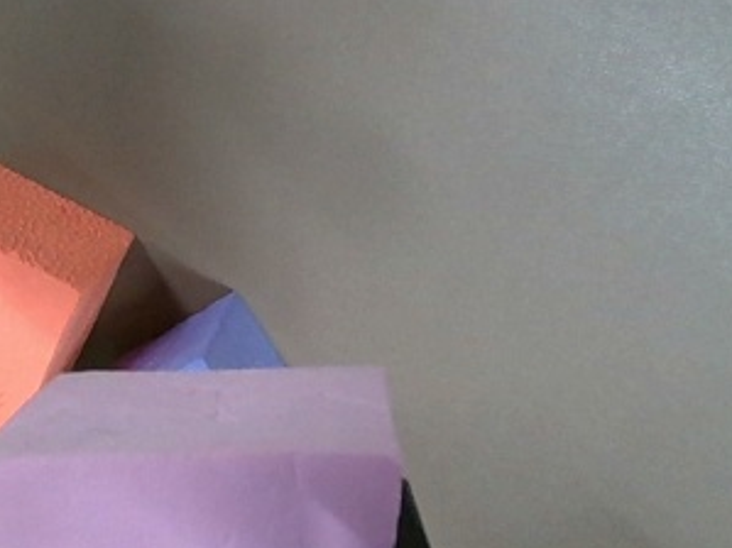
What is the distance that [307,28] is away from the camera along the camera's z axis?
1.020ft

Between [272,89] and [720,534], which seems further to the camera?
[720,534]

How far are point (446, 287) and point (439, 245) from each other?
0.051 feet

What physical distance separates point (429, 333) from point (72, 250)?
12.9cm

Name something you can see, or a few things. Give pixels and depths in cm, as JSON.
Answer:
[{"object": "pink block", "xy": [179, 527], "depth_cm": 12.8}, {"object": "purple block", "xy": [216, 333], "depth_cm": 31.5}]

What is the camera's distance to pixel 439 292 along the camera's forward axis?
1.120 ft

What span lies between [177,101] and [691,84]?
6.69 inches

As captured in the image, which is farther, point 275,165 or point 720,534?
point 720,534

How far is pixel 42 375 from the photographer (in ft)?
0.973

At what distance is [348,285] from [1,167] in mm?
133

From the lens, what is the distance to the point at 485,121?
31.9 cm

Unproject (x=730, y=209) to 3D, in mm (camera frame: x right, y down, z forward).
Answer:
(119, -22, 326)

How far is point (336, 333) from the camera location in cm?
34.9

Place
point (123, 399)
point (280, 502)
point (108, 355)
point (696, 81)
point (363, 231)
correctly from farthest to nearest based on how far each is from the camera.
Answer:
point (108, 355), point (363, 231), point (696, 81), point (123, 399), point (280, 502)

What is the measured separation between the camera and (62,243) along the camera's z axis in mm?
305

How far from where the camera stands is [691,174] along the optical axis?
12.68 inches

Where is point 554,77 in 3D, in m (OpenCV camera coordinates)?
(0.061, -0.065, 0.313)

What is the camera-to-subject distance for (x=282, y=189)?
33.1 cm
